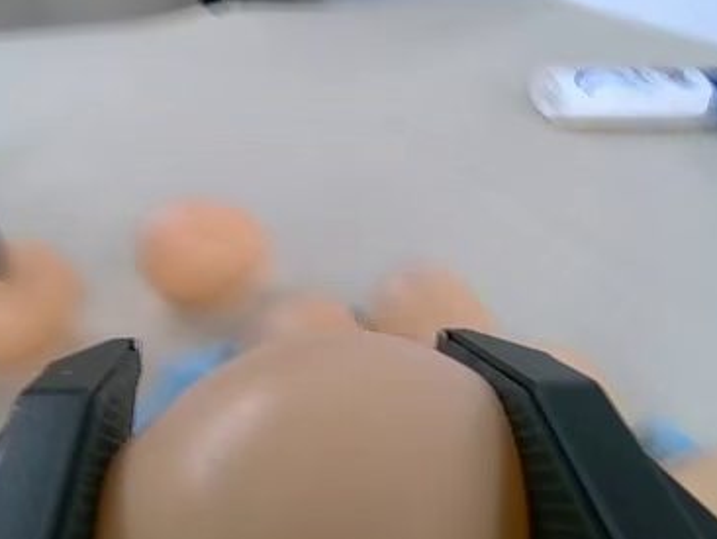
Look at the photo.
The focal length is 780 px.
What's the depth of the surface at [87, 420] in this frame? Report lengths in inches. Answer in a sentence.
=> The z-distance from the camera to the surface at [87, 420] is 2.8 in.
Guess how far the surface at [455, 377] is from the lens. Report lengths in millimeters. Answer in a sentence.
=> The surface at [455, 377] sits 82 mm from the camera.
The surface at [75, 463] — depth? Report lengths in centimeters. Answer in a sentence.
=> The distance between the lens and the surface at [75, 463] is 6.6 cm.
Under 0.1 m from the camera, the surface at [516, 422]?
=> Yes
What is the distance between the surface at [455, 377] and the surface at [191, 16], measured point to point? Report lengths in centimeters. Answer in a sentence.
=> Between the surface at [455, 377] and the surface at [191, 16], the distance is 73.5 cm.
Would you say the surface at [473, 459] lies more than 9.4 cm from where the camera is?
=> No
